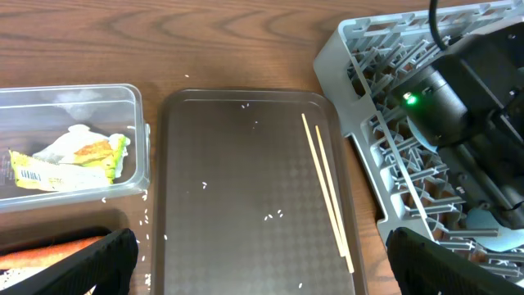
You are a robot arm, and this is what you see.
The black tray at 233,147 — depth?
428 mm
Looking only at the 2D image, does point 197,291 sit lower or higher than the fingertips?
lower
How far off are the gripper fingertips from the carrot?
364 mm
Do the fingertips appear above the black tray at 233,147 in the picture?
no
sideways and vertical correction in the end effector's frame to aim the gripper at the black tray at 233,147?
left: 49 mm, then down: 116 mm
